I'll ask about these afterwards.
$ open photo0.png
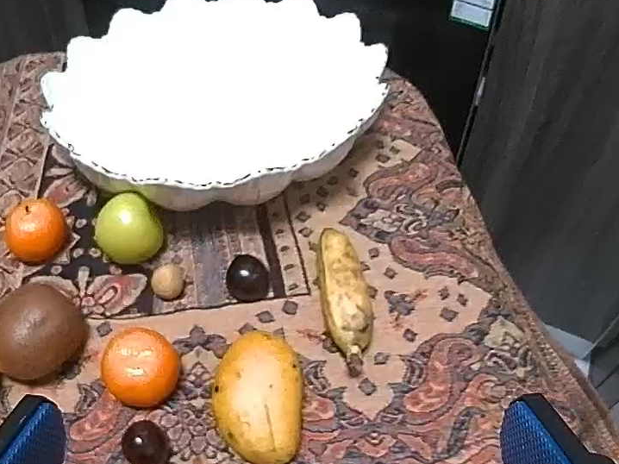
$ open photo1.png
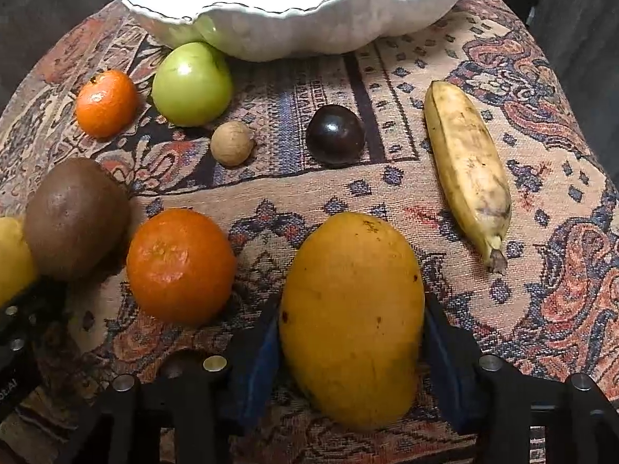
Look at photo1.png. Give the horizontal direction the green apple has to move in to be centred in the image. right
